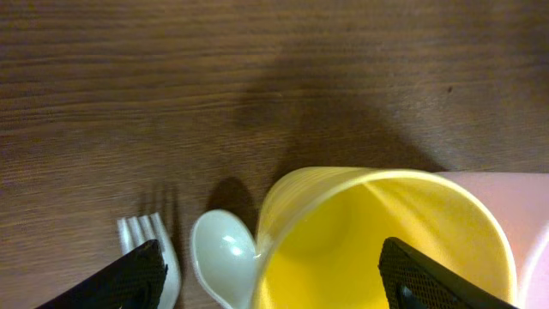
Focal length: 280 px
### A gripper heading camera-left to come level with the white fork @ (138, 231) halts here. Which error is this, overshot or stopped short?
Stopped short

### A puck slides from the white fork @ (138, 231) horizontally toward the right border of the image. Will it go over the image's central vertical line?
Yes

